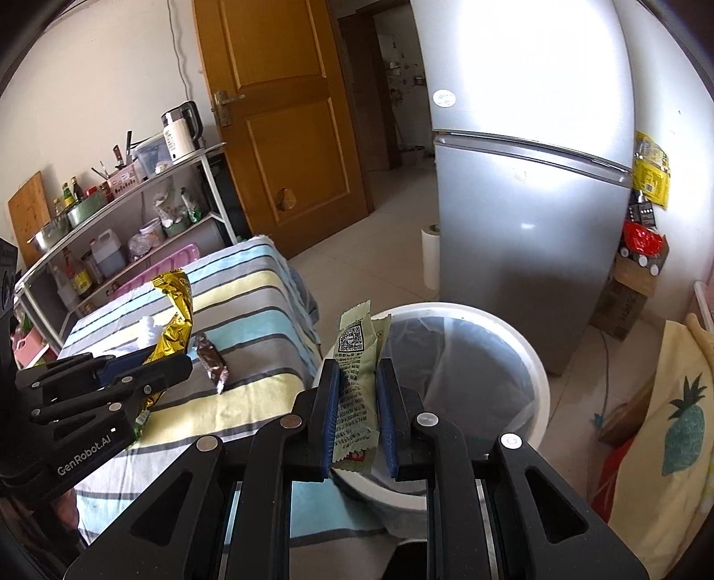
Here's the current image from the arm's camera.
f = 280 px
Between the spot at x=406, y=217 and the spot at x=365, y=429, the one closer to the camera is the spot at x=365, y=429.
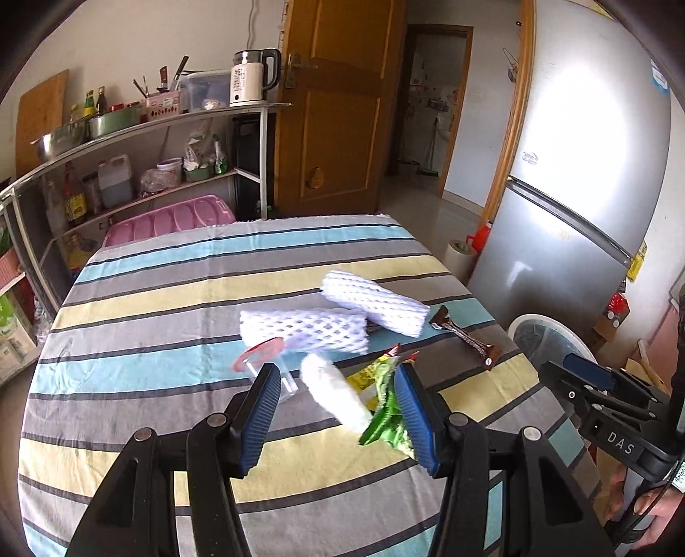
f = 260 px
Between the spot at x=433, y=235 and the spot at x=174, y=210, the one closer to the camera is the spot at x=174, y=210.
